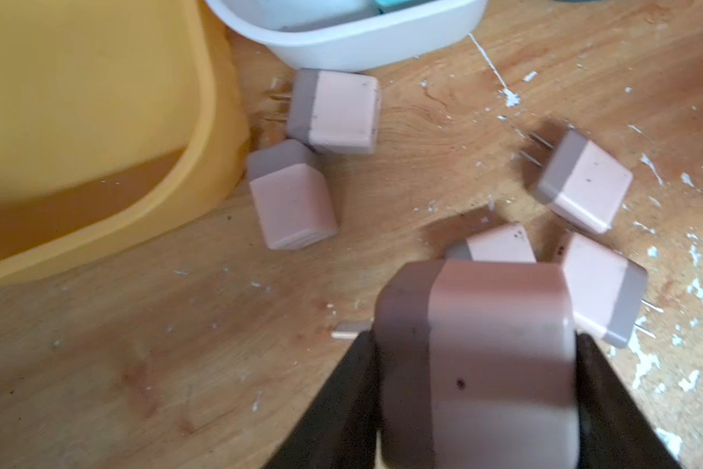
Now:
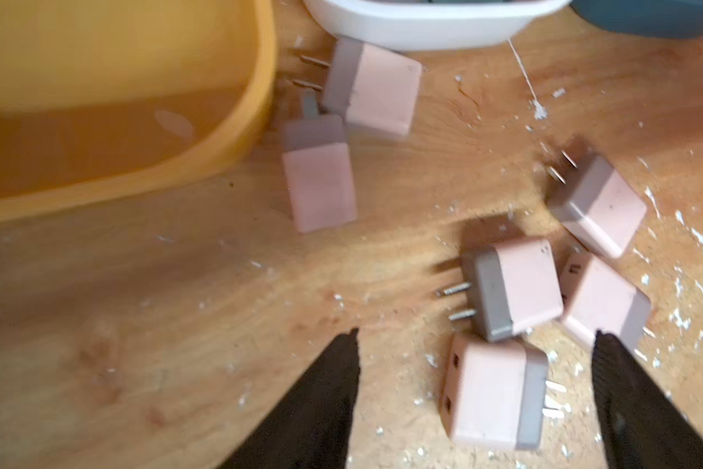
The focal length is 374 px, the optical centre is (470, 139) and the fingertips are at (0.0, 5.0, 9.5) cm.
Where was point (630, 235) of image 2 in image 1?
[616, 207]
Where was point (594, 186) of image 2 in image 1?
[567, 163]
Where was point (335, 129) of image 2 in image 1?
[291, 153]
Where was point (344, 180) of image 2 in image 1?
[303, 198]
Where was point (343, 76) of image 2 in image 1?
[302, 104]
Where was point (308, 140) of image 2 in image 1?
[268, 167]
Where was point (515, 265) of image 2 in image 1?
[488, 255]
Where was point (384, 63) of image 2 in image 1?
[338, 85]
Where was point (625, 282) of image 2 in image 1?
[614, 256]
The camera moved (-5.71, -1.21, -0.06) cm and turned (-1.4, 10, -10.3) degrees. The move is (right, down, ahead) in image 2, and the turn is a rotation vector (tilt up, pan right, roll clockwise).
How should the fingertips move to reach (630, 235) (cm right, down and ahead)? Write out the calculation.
Same point in image 1: (616, 207)
Lens distortion: small
Corrected for the turn = (616, 207) rotated by (1.4, -10, 10.3) degrees = (532, 213)
Disparity in x = 532 - 630 = -98 px
Pixels from centre = 532 - 470 = 62 px
Depth = (focal length × move right - pixels from centre × move ahead) / disparity = (374 × (-5.71) - 62 × (-0.06)) / (-98) = (-2135.54 - (-3.72)) / (-98) = -2131.82 / (-98) = 21.8 cm
Right of the camera ≈ 9.3 cm
Down from the camera ≈ 5.3 cm
Offset = (right, down, depth) - fingertips = (9.3, 5.3, 21.8) - (0.0, 5.0, 9.5) = (9.3, 0.3, 12.3) cm
Between the fingers? no
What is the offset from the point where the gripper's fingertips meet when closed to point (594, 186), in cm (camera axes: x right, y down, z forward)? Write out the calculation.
Same point in image 1: (567, 163)
Lens distortion: small
Corrected for the turn = (567, 163) rotated by (1.4, -10, 10.3) degrees = (495, 164)
Disparity in x = 495 - 594 = -99 px
Pixels from centre = 495 - 470 = 25 px
Depth = (focal length × move right - pixels from centre × move ahead) / disparity = (374 × (-5.71) - 25 × (-0.06)) / (-99) = (-2135.54 - (-1.5)) / (-99) = -2134.04 / (-99) = 21.6 cm
Right of the camera = (x - centre x) × depth / focal length = (594 - 470) × 21.6 / 374 = 7.2 cm
Down from the camera = (y - centre y) × depth / focal length = (186 - 139) × 21.6 / 374 = 2.7 cm
Offset = (right, down, depth) - fingertips = (7.2, 2.7, 21.6) - (0.0, 5.0, 9.5) = (7.2, -2.3, 12.1) cm
Between the fingers? no
